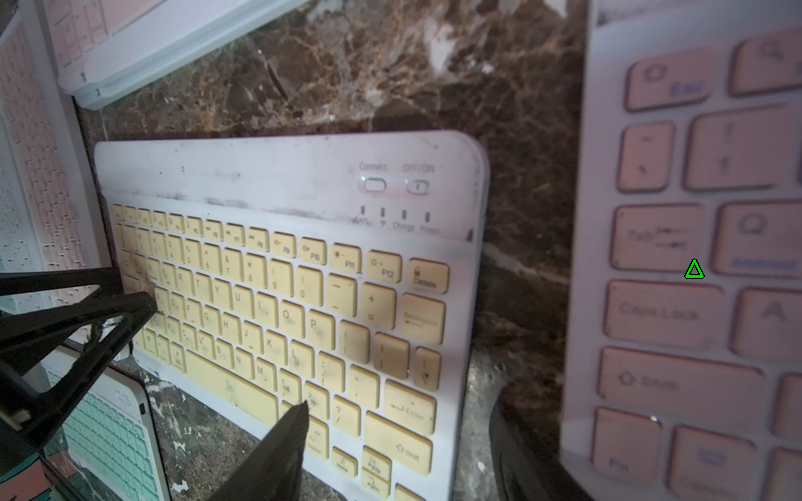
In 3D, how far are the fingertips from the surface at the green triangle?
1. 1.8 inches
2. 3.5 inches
2. 3.5 inches

